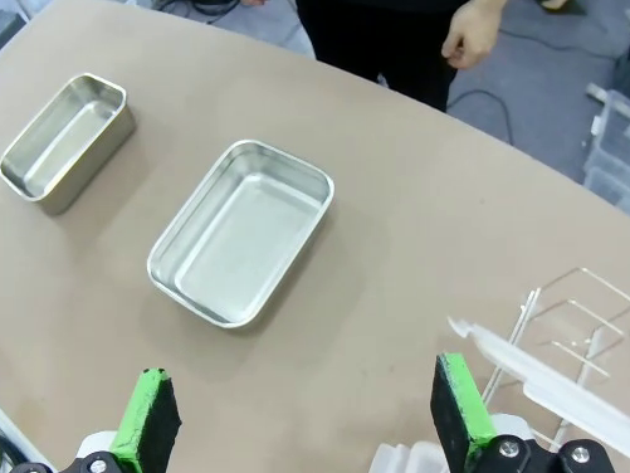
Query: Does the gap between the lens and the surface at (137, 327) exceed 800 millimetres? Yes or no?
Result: No
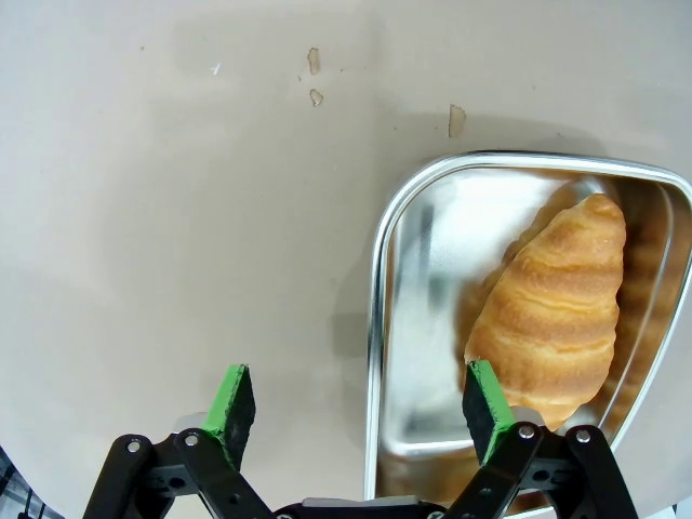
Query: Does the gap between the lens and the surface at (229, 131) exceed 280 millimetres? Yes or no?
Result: No
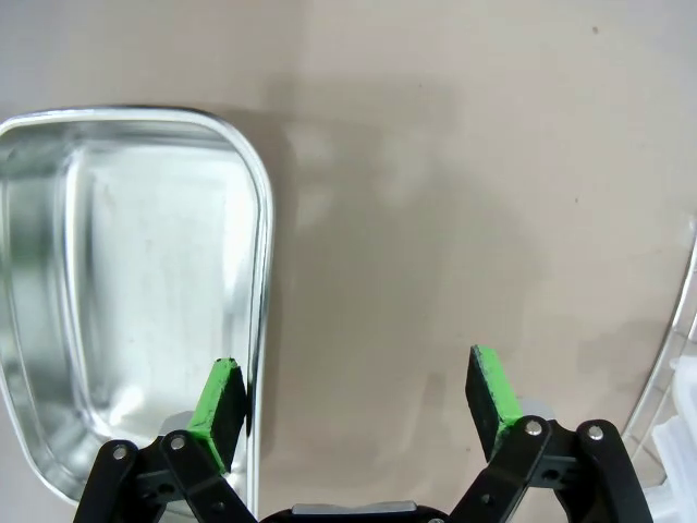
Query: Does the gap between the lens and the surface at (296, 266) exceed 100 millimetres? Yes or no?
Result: Yes
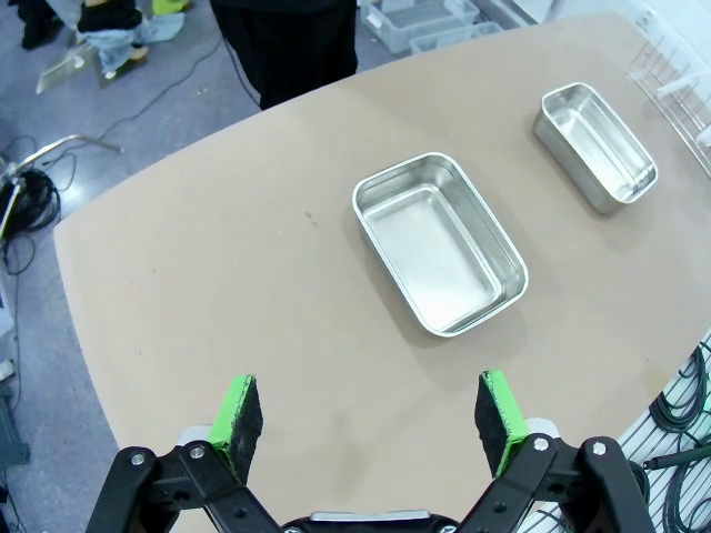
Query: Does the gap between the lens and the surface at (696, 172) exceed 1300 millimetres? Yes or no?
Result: No
